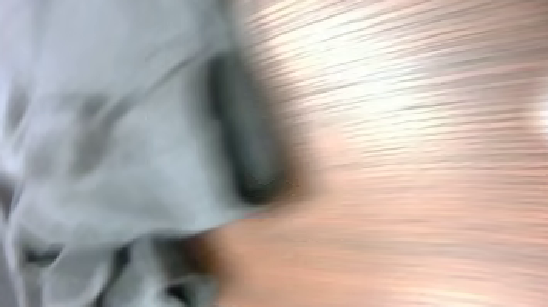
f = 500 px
point (283, 153) vs point (221, 273) closest: Point (283, 153)
nearer item, point (290, 145) vs point (473, 256): Point (473, 256)
viewer distance to point (449, 195): 154 mm
